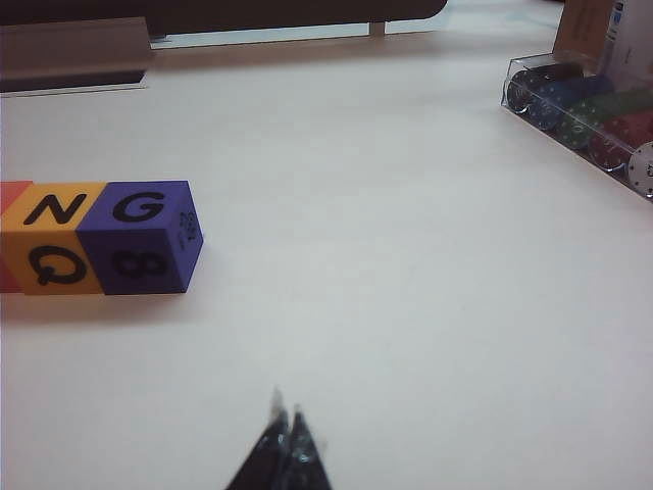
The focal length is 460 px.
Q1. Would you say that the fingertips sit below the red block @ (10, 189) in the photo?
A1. yes

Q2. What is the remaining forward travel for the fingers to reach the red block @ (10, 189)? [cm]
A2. around 20.4 centimeters

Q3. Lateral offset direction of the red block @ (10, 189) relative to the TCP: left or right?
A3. left

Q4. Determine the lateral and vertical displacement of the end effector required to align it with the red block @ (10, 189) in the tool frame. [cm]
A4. 20.0 centimeters to the left / 4.4 centimeters down

